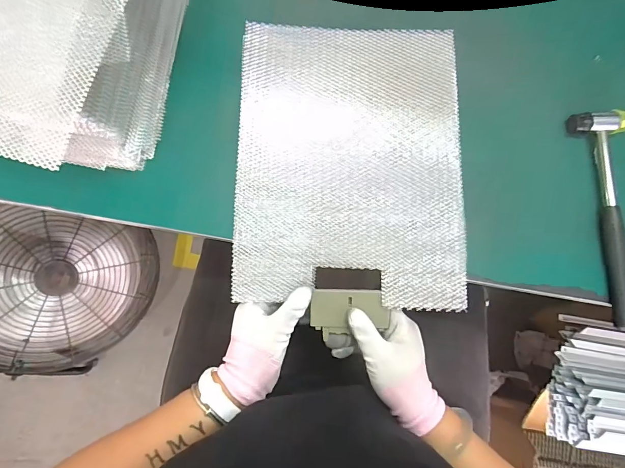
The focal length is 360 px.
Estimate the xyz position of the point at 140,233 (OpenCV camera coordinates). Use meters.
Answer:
(-0.439, -0.002, 0.928)

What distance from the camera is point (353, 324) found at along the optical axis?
382mm

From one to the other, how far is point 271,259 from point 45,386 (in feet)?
3.50

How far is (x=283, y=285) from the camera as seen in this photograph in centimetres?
40.1

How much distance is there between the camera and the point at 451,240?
394 mm

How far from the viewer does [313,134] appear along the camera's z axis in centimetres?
41.4

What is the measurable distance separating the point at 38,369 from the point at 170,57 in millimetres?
862

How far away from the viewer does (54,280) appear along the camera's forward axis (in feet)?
2.65

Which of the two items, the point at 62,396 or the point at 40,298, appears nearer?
the point at 40,298

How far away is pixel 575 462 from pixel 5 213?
4.339 feet

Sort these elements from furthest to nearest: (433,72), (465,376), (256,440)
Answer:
(465,376) → (433,72) → (256,440)

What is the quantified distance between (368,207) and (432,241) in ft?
0.26

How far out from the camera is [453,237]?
394mm

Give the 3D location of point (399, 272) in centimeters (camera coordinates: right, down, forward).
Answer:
(9.4, 4.2, 39.6)

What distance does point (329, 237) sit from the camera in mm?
401

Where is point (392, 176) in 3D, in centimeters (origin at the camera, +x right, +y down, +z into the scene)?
(8.9, -6.4, 40.8)

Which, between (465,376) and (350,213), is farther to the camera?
(465,376)

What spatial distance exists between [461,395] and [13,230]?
35.79 inches

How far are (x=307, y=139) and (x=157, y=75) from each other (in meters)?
0.18

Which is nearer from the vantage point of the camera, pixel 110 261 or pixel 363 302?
pixel 363 302

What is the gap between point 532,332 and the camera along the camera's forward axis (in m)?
1.07

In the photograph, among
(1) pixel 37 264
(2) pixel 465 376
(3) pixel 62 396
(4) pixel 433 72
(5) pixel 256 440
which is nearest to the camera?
(5) pixel 256 440

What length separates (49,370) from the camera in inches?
35.75
